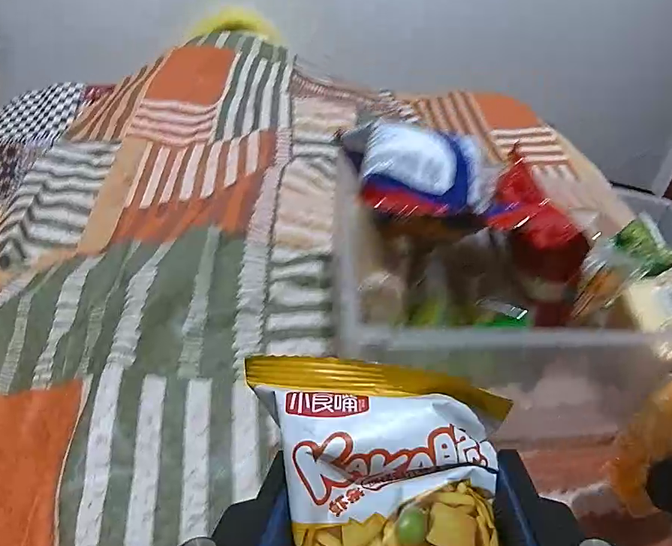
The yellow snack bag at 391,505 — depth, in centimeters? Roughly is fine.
It's roughly 9 centimeters from the lens.
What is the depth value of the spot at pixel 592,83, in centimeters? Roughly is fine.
Estimated at 163 centimeters.
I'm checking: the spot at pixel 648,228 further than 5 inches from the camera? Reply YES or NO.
YES
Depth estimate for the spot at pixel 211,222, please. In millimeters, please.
The camera is 324 millimeters from the spot at pixel 211,222.
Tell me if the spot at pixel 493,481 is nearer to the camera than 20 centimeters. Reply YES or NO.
YES
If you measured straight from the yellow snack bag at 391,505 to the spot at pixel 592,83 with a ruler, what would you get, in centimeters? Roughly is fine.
Best guess: 206 centimeters.
